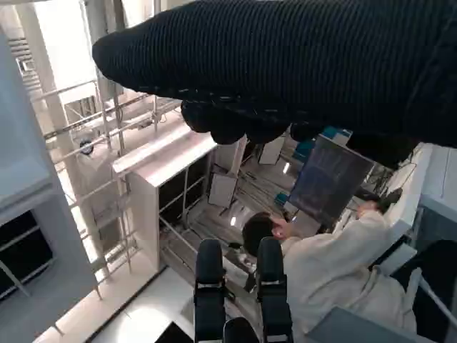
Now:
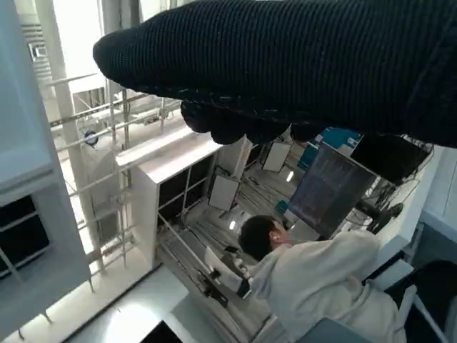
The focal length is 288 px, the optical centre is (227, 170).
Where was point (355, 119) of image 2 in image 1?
on the gripper
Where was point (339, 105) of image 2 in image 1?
on the gripper
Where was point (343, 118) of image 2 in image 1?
on the gripper
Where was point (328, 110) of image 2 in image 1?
on the gripper
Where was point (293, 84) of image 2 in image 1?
on the gripper
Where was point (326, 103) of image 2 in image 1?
on the gripper
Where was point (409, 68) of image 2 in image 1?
on the gripper
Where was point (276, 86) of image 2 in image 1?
on the gripper
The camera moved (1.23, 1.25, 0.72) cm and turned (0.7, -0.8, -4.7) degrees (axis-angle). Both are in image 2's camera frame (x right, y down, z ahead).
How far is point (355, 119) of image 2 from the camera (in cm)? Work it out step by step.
In image 1: it moves with the camera, so can't triangulate
Depth by eye: about 6.2 cm
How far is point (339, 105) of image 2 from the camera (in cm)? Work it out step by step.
In image 1: it moves with the camera, so can't triangulate
Depth by eye: about 6.2 cm
